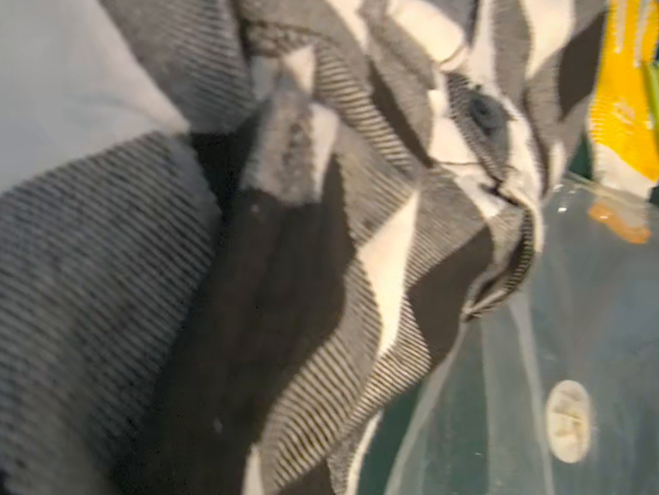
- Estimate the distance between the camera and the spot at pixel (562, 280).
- 46.1 centimeters
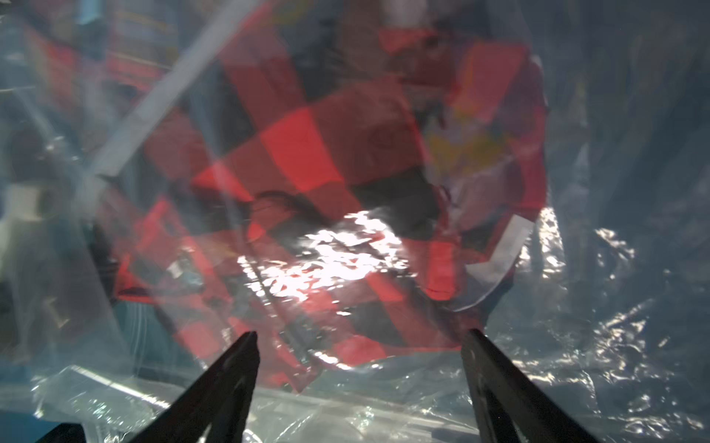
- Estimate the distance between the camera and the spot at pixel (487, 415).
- 8.2 centimeters
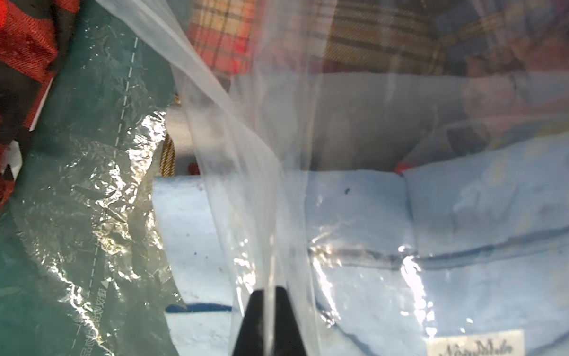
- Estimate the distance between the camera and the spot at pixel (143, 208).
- 20.5 centimeters
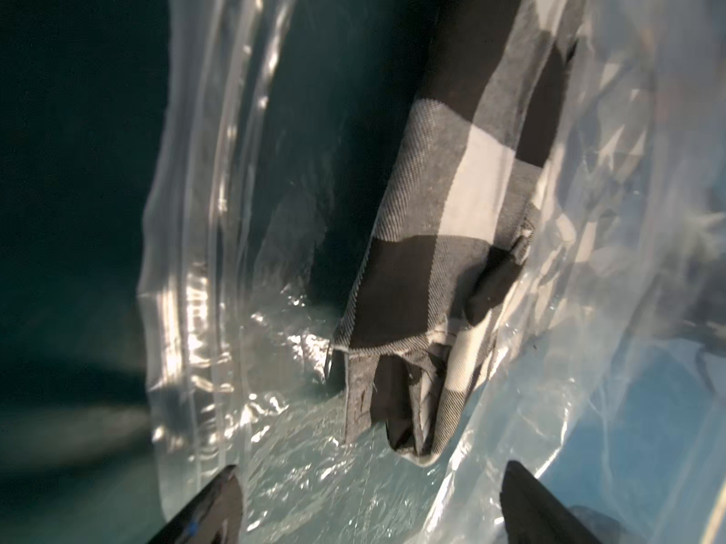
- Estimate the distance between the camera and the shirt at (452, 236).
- 11.8 centimeters
